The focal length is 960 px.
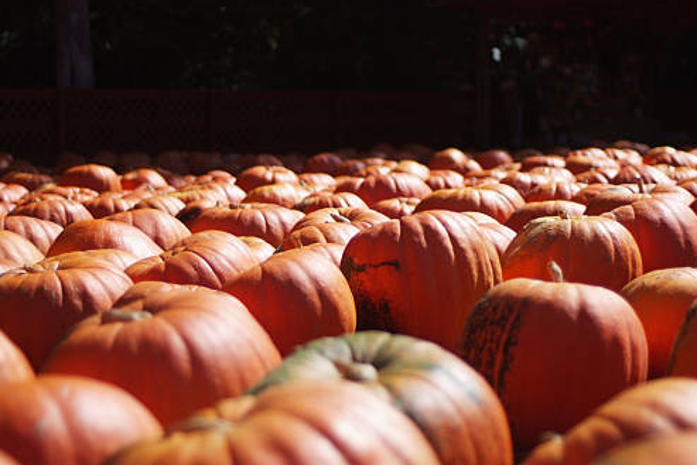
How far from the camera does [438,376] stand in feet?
6.30

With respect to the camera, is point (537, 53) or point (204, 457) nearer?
point (204, 457)

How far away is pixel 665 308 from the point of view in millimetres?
3089

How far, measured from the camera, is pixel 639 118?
16539 millimetres

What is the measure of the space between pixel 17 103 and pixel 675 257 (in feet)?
27.3

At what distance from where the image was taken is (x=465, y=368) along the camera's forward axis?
79.5 inches

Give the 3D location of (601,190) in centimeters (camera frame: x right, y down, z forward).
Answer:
(140, -23, 526)

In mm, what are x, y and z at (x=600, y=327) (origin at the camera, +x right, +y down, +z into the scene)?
(700, 264, 2651)

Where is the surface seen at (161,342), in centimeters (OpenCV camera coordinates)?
(-44, 26, 225)

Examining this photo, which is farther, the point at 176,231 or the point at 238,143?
the point at 238,143

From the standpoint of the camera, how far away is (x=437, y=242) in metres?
3.54

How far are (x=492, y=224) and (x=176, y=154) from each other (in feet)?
20.2

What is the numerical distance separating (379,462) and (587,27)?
17072 millimetres

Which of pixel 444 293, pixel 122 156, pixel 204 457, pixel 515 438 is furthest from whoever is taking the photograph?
pixel 122 156

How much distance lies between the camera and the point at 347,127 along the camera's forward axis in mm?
12996

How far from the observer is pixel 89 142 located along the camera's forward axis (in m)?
11.0

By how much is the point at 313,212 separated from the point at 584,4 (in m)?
12.0

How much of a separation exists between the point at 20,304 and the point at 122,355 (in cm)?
86

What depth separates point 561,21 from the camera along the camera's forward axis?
665 inches

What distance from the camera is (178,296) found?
246cm

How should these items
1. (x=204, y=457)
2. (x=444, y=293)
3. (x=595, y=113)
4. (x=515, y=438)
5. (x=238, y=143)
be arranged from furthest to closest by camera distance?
(x=595, y=113)
(x=238, y=143)
(x=444, y=293)
(x=515, y=438)
(x=204, y=457)

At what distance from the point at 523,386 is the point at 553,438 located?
36.9 inches

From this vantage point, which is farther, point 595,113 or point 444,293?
point 595,113
